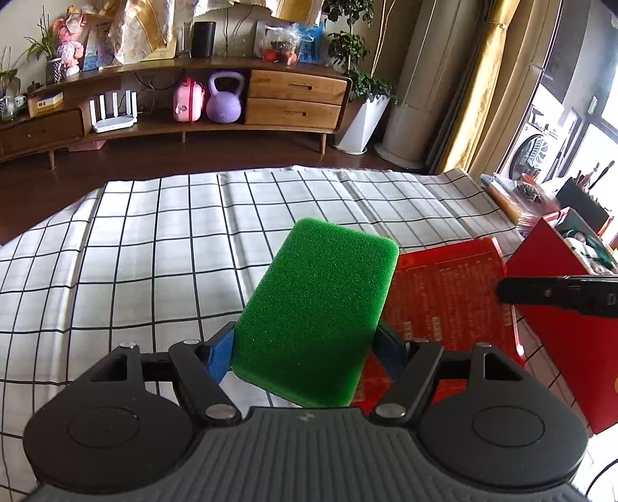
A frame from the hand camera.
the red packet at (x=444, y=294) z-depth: 18.2 centimeters.
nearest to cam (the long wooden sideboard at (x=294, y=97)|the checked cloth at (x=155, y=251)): The checked cloth.
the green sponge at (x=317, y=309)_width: 6.5 centimeters.
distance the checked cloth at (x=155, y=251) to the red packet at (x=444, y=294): 25.3 centimeters.
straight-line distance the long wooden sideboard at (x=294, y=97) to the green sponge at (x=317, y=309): 141.5 centimeters.
